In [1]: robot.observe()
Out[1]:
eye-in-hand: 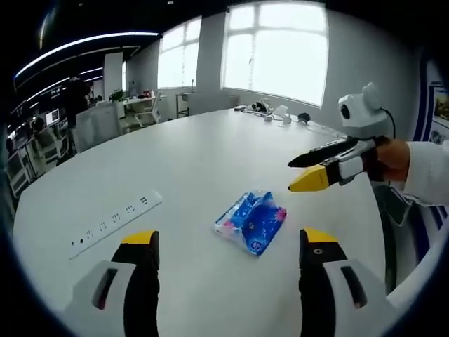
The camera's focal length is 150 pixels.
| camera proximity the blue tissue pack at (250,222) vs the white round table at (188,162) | The blue tissue pack. |
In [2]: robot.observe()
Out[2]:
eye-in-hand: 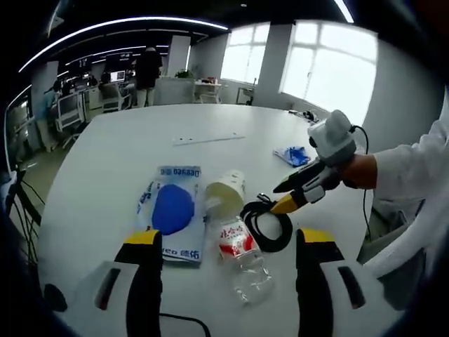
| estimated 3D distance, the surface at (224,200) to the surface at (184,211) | 3.0 inches. |
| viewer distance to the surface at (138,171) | 12.7 inches. |
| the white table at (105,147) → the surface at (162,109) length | 20.3 inches. |
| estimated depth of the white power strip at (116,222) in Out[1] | 9.1 inches. |
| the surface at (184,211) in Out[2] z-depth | 9.7 inches. |
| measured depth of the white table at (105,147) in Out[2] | 14.7 inches. |
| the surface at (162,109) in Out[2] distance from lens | 31.5 inches. |
